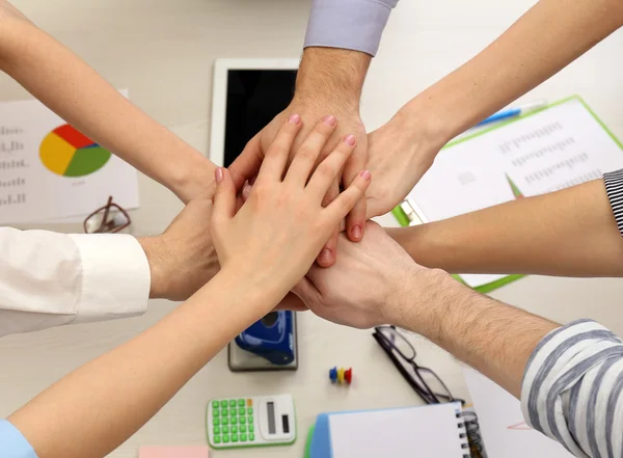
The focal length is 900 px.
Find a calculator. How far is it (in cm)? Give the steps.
Location: (250, 422)
Opposite edges: (206, 425), (294, 419)
Size in the image = sqrt((294 - 206)**2 + (425 - 419)**2) = 88 px
Real size ~ 10.6 cm
Depth = focal length * real size / size in the image = 900 * 10.6 / 88 = 108.4 cm
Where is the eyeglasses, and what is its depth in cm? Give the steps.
Location: (411, 368)
Opposite edges: (376, 327), (461, 403)
Size in the image = sqrt((461 - 376)**2 + (403 - 327)**2) = 114 px
Real size ~ 14.2 cm
Depth = focal length * real size / size in the image = 900 * 14.2 / 114 = 112.1 cm
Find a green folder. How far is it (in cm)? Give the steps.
Location: (516, 191)
Opposite edges: (454, 276), (572, 96)
Size in the image = sqrt((572 - 454)**2 + (276 - 96)**2) = 215 px
Real size ~ 29.1 cm
Depth = focal length * real size / size in the image = 900 * 29.1 / 215 = 121.8 cm
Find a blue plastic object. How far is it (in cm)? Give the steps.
Location: (271, 338)
Opposite edges: (238, 345), (293, 332)
Size in the image = sqrt((293 - 238)**2 + (345 - 332)**2) = 57 px
Real size ~ 6.8 cm
Depth = focal length * real size / size in the image = 900 * 6.8 / 57 = 107.4 cm
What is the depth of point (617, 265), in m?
1.024
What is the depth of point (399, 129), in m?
1.133
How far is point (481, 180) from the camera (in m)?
1.230
